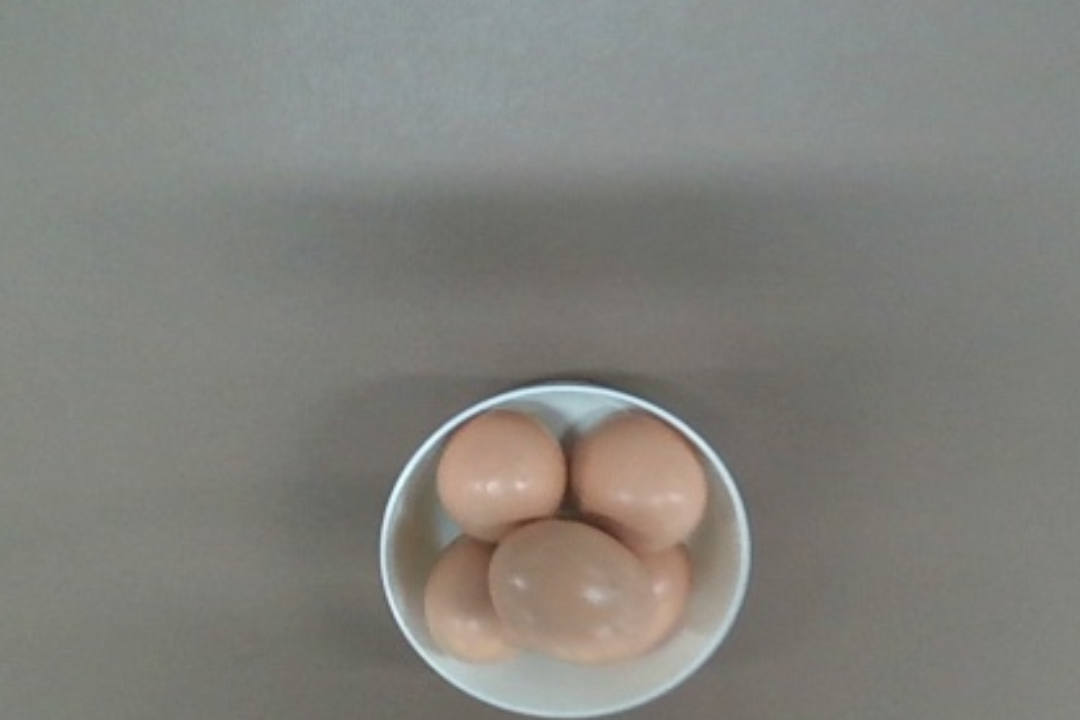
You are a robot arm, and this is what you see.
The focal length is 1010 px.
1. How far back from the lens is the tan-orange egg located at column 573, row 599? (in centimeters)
Approximately 30.2 cm
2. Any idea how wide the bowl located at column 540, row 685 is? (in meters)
Approximately 0.120 m
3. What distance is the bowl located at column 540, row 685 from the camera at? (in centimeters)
Approximately 34.9 cm
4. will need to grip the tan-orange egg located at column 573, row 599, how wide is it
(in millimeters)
Approximately 54 mm
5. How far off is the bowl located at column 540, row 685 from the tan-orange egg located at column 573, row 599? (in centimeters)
Approximately 5.9 cm
